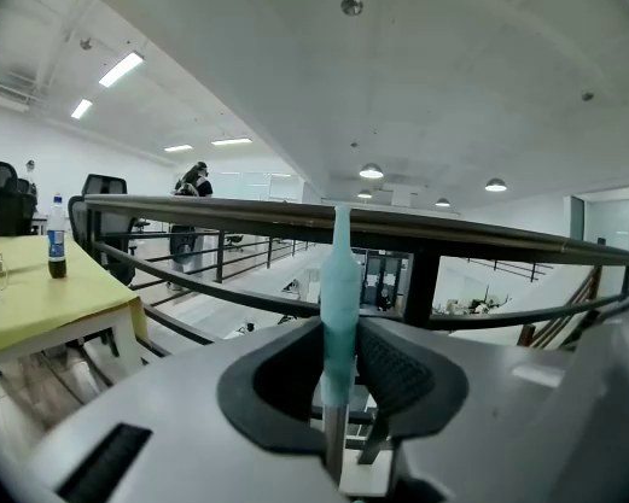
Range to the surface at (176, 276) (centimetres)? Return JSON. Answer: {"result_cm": 49.4}
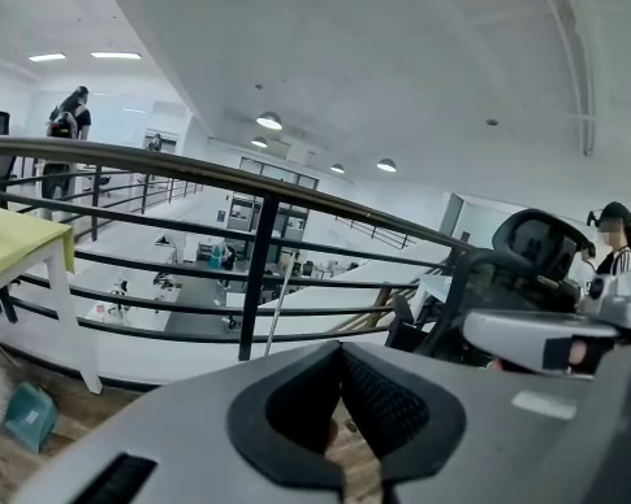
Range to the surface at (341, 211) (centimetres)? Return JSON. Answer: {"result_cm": 85.0}
